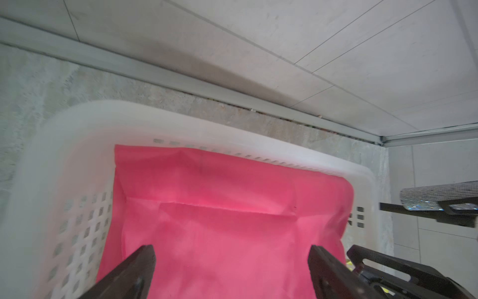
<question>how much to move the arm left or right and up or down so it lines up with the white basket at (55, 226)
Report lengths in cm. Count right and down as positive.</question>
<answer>-8.4, -2.4</answer>
